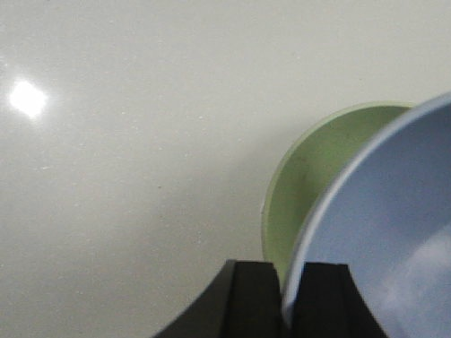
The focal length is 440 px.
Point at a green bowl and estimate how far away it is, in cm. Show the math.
Pixel: (329, 143)
Opposite edges: (263, 247), (367, 104)
Size in the image = √((367 − 263)² + (247 − 104)²) = 177 px
True size ≈ 8.3 cm
Distance = focal length × true size / size in the image = 440 × 8.3 / 177 = 20.6 cm
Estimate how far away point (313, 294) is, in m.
0.100
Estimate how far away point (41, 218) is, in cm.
25.8
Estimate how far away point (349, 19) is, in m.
0.291
